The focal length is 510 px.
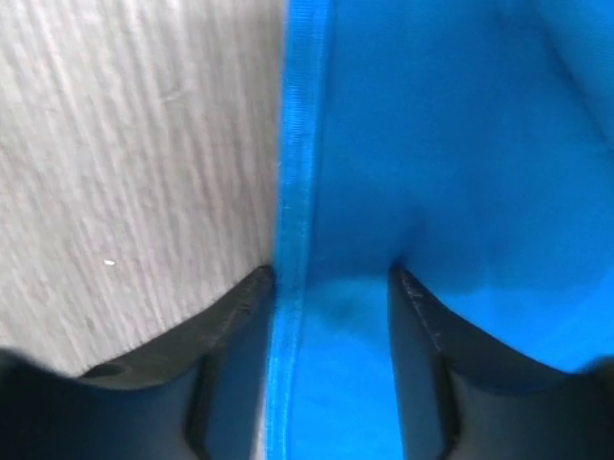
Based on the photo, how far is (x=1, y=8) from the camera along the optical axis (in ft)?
0.349

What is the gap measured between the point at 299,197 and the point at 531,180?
6.0 cm

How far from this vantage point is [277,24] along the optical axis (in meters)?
0.108

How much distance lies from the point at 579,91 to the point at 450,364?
77mm

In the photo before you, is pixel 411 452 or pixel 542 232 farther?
pixel 542 232

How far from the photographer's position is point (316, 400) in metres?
0.184

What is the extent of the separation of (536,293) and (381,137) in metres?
0.075

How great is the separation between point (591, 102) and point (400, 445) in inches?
5.88

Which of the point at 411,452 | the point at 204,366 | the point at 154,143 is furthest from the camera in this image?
the point at 154,143

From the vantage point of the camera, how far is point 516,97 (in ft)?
0.377

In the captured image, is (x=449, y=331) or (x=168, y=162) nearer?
(x=449, y=331)

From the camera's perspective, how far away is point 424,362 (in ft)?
0.285

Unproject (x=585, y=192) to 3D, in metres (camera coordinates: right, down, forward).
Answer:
(0.074, -0.010, 0.130)

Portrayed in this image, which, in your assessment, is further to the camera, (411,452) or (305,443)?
(305,443)

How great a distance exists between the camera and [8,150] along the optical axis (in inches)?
4.98

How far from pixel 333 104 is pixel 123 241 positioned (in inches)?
2.79

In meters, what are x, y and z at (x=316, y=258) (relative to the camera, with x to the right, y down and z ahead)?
(0.003, 0.008, 0.143)

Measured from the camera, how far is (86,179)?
13.1 cm

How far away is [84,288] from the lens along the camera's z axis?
0.507 feet

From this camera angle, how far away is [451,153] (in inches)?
4.87

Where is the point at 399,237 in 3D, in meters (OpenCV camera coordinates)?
(0.025, 0.002, 0.139)

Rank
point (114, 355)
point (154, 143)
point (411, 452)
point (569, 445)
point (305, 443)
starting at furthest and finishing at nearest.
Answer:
1. point (305, 443)
2. point (114, 355)
3. point (154, 143)
4. point (411, 452)
5. point (569, 445)

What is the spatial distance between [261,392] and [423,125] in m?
0.078
